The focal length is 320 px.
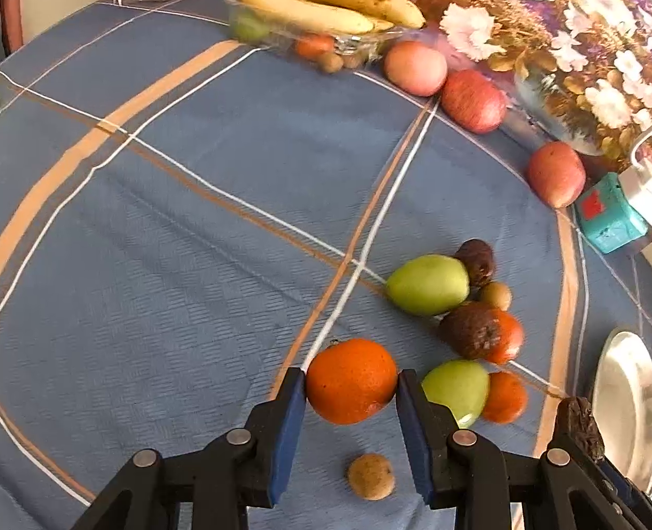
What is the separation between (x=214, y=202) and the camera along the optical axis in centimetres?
19.7

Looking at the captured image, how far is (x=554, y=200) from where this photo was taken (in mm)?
293

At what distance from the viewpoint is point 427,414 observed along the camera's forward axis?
0.265 feet

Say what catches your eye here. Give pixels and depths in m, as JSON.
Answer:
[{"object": "orange", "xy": [351, 380], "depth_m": 0.103}]

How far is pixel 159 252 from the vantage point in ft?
0.57

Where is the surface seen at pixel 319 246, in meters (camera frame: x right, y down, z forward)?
(-0.004, -0.012, 0.203)

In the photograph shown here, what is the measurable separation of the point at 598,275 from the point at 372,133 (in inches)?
12.66

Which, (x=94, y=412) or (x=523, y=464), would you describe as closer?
(x=523, y=464)

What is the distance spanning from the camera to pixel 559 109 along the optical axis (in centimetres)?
29.6

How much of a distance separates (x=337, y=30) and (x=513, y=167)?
246mm

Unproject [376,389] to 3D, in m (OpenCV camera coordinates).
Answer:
(0.017, 0.043, 0.103)

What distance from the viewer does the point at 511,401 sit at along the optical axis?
162 millimetres

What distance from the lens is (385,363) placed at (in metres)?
0.11

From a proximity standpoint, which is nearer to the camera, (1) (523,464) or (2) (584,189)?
(1) (523,464)

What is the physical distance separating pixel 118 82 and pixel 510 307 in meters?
0.41

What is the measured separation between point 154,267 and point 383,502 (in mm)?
190

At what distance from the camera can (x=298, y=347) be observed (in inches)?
6.79

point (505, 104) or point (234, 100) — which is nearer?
point (234, 100)
